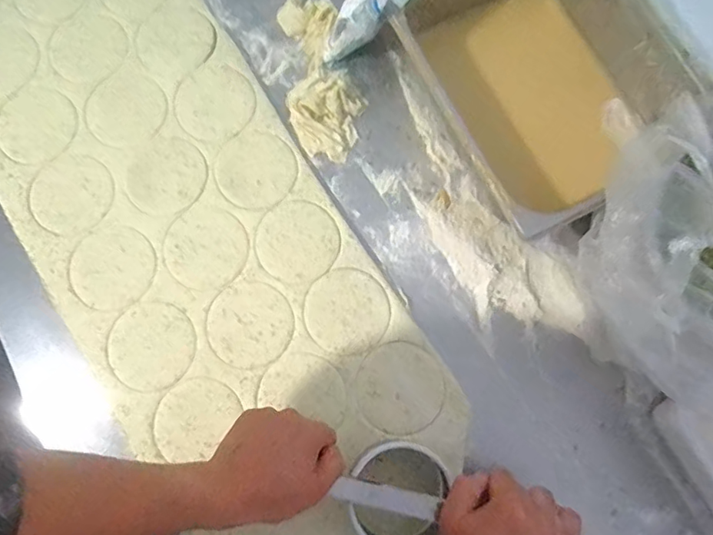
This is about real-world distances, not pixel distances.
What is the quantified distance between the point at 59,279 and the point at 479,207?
0.517 m

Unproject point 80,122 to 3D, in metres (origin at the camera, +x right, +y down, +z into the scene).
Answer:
(-0.354, -0.185, 0.680)

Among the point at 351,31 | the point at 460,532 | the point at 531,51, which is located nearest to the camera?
the point at 460,532

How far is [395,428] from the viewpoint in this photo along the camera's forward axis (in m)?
0.600

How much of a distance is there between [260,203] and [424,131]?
228 millimetres

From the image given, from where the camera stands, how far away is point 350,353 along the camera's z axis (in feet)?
2.028

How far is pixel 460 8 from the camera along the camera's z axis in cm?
69.3

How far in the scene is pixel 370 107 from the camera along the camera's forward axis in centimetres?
69.4

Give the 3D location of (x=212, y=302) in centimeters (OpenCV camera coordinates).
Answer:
(-16.9, 4.1, 62.9)

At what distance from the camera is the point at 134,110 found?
27.17 inches

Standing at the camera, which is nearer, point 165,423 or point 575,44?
point 165,423

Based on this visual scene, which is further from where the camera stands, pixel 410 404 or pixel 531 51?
pixel 531 51

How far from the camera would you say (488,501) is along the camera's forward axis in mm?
494

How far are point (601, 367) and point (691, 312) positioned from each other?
194mm

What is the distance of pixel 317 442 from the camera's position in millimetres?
516

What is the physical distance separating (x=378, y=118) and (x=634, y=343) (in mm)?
391

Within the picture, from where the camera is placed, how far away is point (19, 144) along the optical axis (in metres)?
0.676

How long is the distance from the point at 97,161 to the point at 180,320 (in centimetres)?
23.6

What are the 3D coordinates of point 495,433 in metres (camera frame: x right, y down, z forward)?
(0.160, 0.192, 0.634)

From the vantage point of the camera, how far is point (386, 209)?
2.205 ft

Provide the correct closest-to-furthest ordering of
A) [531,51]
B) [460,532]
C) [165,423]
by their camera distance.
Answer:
[460,532]
[165,423]
[531,51]

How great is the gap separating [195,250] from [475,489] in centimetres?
40.4
